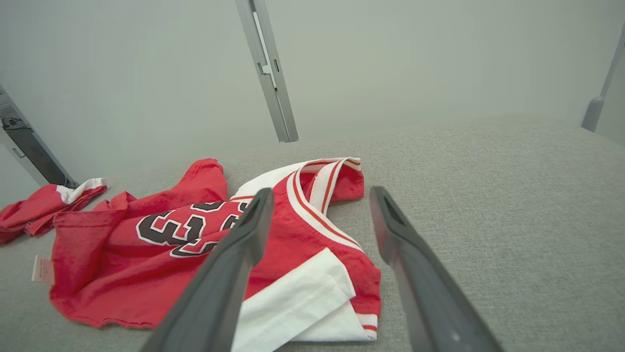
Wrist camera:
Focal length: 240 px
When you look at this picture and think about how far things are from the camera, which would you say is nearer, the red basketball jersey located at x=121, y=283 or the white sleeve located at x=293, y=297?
the white sleeve
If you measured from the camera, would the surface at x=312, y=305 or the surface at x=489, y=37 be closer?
the surface at x=312, y=305
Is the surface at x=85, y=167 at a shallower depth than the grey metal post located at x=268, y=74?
nope
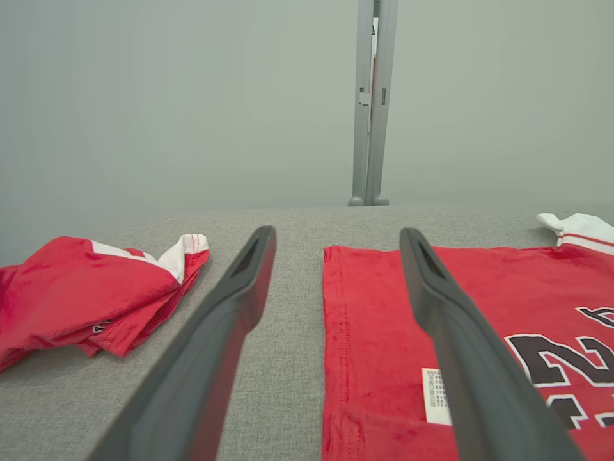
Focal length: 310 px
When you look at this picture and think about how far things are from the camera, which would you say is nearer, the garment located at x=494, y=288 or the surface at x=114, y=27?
the garment located at x=494, y=288
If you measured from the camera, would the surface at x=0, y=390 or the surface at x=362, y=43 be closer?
the surface at x=0, y=390
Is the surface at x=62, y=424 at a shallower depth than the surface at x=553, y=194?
yep
